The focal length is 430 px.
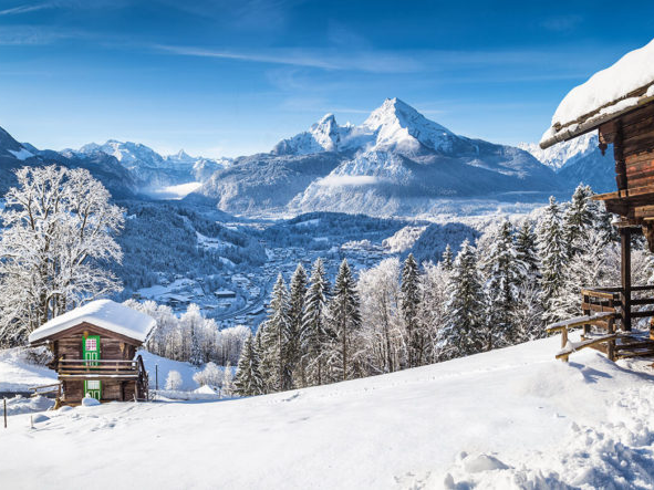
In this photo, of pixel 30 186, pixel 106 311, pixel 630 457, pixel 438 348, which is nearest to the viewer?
pixel 630 457

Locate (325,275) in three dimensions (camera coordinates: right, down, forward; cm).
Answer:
(5, 324, 4524)

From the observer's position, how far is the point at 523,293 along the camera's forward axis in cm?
3140

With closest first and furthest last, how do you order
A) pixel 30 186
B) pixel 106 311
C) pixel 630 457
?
pixel 630 457 → pixel 106 311 → pixel 30 186

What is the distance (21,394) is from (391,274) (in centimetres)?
3394

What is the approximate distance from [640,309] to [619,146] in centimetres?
1631

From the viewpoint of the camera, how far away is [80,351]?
19.0 meters

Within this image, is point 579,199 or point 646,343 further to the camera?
point 579,199

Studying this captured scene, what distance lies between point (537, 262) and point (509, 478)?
3142cm

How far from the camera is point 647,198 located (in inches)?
421

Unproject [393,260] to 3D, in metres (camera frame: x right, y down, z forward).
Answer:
(8.46, 1.94, 53.47)

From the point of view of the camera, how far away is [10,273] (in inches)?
1040

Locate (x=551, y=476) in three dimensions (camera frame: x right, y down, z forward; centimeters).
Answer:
(227, 233, 420)

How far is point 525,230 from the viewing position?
105 ft

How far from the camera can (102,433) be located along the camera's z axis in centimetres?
1194

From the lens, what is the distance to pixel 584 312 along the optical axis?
11876mm

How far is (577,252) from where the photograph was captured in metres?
28.3

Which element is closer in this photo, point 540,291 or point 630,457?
point 630,457

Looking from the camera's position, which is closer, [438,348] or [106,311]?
[106,311]

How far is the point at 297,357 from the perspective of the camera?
137 feet

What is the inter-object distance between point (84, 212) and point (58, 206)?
1389 mm

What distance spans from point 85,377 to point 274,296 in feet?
74.0

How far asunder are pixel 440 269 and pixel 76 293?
1310 inches
